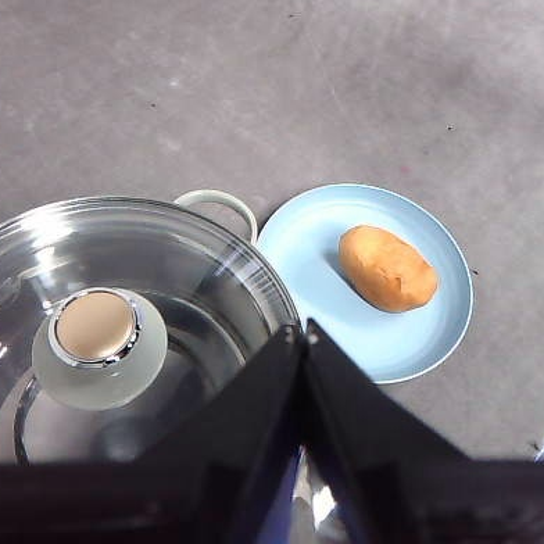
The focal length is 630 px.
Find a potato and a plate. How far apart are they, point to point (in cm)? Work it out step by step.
Potato: at (387, 272), depth ≈ 53.2 cm
Plate: at (396, 346), depth ≈ 55.1 cm
Gap in the image plane ≈ 6.7 cm
Depth gap = 55.1 − 53.2 = 1.9 cm
Distance = √(gap in the image plane² + depth gap²) = √(6.7² + 1.9²) = 7.0 cm
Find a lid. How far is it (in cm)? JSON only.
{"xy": [85, 325], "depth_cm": 33.2}
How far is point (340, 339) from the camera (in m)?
0.548
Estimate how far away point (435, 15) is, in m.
0.828
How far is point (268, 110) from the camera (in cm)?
69.4
